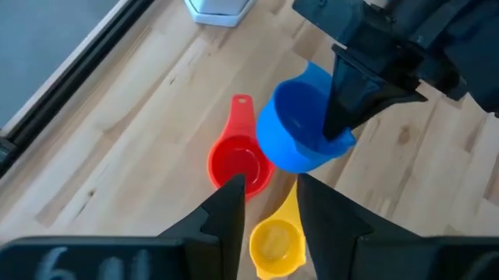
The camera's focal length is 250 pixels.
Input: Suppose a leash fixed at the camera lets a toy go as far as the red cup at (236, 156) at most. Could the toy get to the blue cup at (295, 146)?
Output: yes
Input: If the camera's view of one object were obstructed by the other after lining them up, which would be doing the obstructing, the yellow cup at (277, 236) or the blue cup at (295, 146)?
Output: the blue cup
